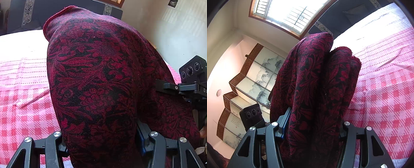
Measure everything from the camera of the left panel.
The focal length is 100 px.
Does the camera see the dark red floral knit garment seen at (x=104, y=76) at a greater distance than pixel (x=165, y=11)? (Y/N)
N
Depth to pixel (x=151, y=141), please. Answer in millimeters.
Approx. 73 mm
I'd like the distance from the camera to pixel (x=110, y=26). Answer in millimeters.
Approx. 101 mm
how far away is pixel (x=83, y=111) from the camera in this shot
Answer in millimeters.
Approx. 68 mm
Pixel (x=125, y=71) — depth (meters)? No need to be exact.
Approx. 0.08 m
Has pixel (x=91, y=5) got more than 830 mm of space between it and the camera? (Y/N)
Y
